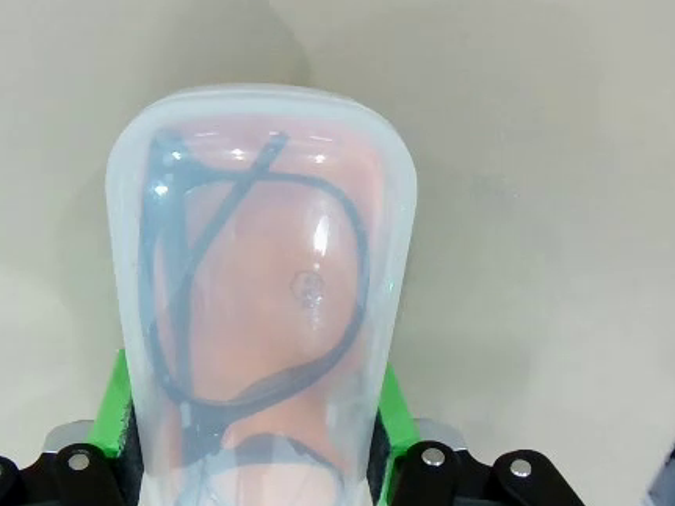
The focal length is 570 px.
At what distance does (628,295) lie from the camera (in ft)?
0.605

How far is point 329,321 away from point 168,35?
82mm

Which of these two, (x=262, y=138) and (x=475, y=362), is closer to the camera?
(x=262, y=138)

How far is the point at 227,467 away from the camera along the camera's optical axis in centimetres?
12.6

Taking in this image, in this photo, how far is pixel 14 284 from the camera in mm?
158

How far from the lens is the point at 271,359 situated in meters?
0.119

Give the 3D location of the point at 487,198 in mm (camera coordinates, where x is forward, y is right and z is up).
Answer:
(162, 44, 16)

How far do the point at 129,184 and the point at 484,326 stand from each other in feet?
0.404

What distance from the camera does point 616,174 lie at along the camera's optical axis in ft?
0.537

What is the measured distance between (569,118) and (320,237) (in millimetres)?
90

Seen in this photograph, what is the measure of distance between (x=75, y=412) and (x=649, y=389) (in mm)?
224

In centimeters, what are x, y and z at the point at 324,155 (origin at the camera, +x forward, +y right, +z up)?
(11.0, -0.2, 1.9)

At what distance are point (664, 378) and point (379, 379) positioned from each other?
15.3 centimetres

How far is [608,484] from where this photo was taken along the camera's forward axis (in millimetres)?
231

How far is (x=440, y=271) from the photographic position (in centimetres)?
17.1

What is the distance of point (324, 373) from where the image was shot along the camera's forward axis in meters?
0.122

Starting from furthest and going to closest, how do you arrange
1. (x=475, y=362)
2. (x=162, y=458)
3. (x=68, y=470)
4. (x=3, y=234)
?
(x=475, y=362) → (x=3, y=234) → (x=162, y=458) → (x=68, y=470)

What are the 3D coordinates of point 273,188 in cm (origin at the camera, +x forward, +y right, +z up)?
(11.0, -1.3, 1.3)

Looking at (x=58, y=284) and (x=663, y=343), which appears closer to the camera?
(x=58, y=284)

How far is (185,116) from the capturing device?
10.5 cm

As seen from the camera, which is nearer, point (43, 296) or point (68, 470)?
point (68, 470)

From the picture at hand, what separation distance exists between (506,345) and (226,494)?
0.348ft

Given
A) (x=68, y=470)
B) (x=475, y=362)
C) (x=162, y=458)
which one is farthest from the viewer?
(x=475, y=362)
